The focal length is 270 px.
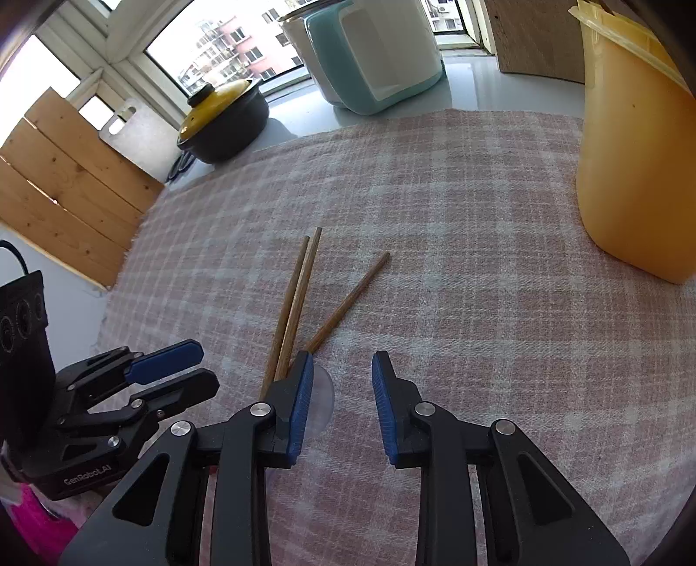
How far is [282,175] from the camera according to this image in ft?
0.880

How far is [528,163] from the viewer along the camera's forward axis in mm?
156

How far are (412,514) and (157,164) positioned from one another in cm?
71.8

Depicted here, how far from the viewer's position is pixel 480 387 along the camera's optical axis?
4.77 inches

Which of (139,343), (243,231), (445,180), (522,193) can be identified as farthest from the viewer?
(139,343)

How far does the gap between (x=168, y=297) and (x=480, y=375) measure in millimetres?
323

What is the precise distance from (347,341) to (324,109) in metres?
0.316

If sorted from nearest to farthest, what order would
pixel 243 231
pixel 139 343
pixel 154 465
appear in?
pixel 154 465, pixel 243 231, pixel 139 343

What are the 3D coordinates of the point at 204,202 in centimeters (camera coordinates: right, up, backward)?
(-19.5, 12.2, -32.7)

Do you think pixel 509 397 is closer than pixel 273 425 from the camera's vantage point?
No

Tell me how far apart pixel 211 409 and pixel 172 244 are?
10.05 inches

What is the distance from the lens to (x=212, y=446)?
6.4cm

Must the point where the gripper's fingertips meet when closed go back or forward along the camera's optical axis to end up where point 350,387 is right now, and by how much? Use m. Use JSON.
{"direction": "forward", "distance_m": 0.022}

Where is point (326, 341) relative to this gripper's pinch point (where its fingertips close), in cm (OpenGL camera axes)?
(-1.2, 0.3, -4.0)

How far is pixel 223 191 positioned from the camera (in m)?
0.313

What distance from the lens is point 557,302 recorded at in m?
0.118

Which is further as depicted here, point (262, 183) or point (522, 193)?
point (262, 183)

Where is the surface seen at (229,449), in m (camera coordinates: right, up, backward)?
(-0.031, -0.043, -0.058)

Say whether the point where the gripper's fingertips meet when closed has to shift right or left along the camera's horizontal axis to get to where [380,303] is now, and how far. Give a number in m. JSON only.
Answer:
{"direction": "right", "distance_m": 0.022}

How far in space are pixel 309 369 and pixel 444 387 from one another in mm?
74

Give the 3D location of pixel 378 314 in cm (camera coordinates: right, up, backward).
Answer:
(2.1, -1.5, -16.3)

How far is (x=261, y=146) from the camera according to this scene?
33.3cm

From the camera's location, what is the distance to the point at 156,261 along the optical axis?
1.085ft

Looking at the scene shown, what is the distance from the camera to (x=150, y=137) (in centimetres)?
42.7

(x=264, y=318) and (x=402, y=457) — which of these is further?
(x=264, y=318)

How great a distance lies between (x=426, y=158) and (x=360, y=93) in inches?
3.63

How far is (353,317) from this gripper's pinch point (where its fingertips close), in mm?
44
